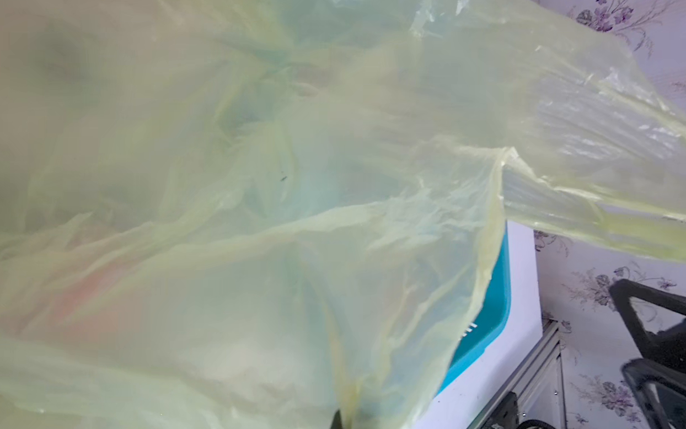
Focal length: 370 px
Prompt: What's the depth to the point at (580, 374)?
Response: Approximately 77.4 centimetres

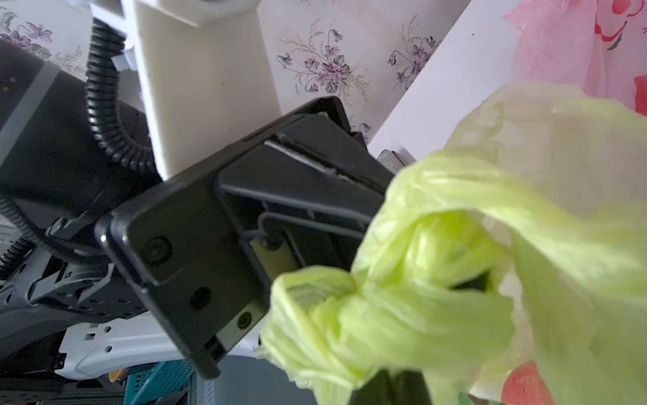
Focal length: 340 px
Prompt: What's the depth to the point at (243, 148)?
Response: Approximately 11.5 centimetres

